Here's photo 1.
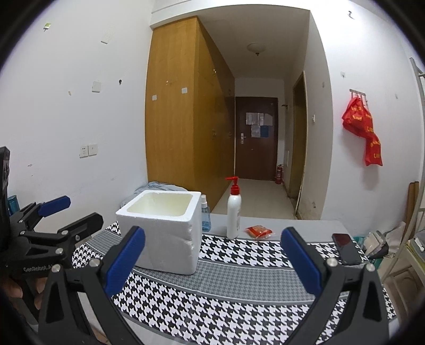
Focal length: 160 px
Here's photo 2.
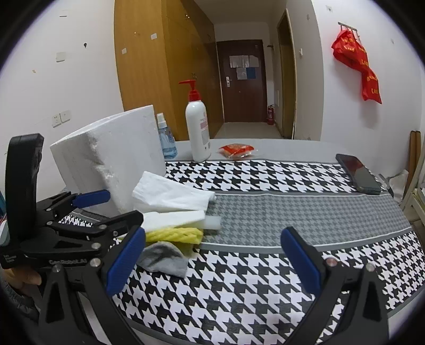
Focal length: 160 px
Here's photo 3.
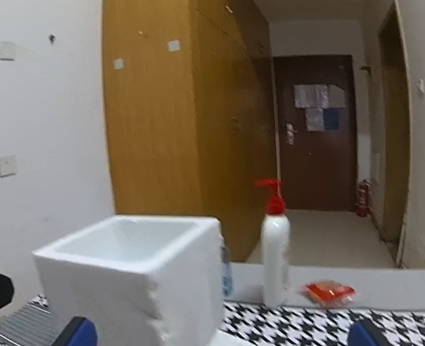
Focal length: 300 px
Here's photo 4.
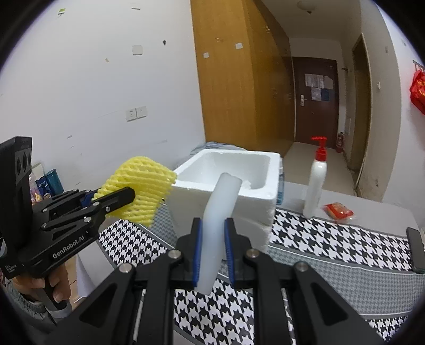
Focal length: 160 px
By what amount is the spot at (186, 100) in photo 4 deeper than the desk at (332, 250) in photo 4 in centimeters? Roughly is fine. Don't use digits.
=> one hundred thirteen centimetres
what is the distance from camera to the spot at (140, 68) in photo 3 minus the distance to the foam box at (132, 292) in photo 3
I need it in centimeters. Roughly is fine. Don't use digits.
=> one hundred thirty-five centimetres
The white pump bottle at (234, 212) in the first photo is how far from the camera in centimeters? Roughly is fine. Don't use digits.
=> forty-seven centimetres
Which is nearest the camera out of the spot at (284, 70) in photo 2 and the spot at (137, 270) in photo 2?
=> the spot at (137, 270) in photo 2
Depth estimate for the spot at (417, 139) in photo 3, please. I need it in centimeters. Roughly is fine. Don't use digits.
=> one hundred sixty-four centimetres
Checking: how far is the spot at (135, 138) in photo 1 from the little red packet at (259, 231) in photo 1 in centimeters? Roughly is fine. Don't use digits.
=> one hundred fifty centimetres
